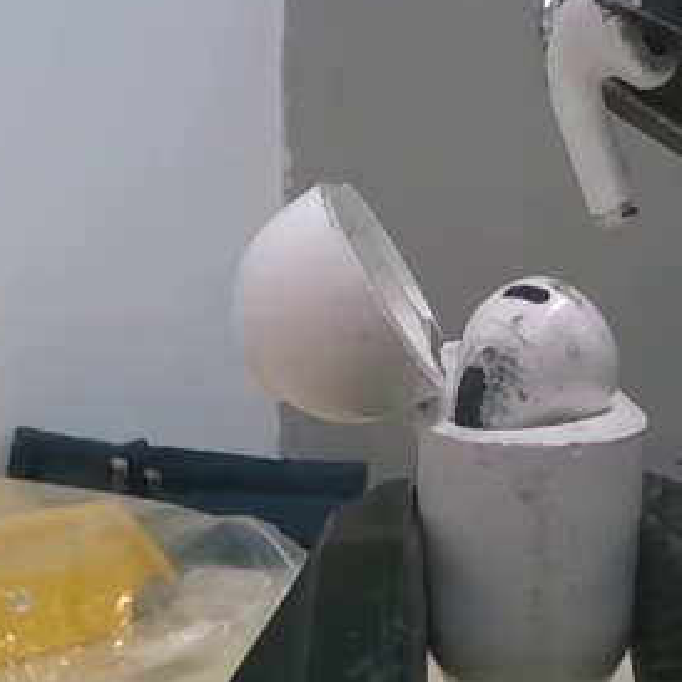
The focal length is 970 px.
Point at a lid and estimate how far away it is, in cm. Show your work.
Pixel: (334, 324)
Edge pixels: (278, 215), (378, 416)
Size in pixels = sqrt((378 - 278)^2 + (416 - 215)^2) = 225 px
Actual size ≈ 2.0 cm
Depth = focal length * actual size / size in pixels = 970 * 2.0 / 225 = 8.6 cm
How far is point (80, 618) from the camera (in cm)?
43.2
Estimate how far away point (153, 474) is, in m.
0.613
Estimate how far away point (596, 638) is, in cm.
8.3
